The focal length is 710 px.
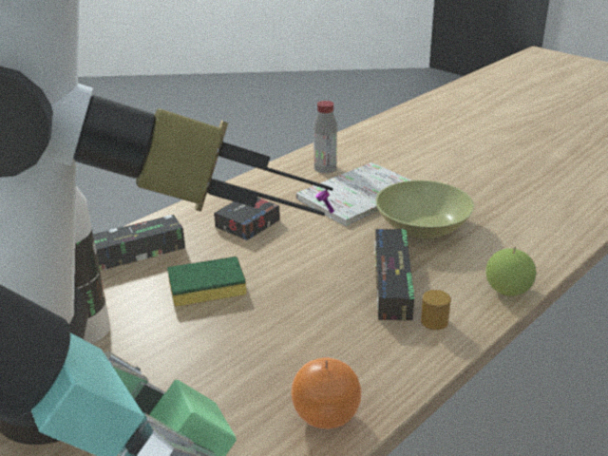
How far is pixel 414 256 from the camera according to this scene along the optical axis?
1.081m

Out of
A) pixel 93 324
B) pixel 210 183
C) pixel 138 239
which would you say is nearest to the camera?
pixel 210 183

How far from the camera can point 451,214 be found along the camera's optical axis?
1.166 m

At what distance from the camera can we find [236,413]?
808mm

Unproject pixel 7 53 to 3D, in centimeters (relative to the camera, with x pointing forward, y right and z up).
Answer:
(58.2, -24.2, 14.2)

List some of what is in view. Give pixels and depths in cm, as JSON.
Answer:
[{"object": "bowl", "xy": [425, 207], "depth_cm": 119.4}, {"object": "box", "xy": [139, 241], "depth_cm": 106.8}]

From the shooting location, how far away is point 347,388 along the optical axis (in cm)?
75.5

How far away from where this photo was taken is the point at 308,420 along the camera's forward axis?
763 millimetres

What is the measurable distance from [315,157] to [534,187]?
1.299ft

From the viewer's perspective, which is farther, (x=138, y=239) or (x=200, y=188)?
(x=138, y=239)

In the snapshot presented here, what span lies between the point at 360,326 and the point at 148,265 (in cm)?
34.3

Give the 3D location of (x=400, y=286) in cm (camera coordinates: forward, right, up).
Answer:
(95.1, 12.9, -7.8)

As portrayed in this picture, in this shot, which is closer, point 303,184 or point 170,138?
point 170,138

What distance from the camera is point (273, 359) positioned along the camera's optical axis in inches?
34.87

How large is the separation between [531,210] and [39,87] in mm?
855

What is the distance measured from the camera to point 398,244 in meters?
1.041

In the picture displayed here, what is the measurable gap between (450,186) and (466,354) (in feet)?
1.223

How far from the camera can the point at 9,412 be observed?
40.4 centimetres
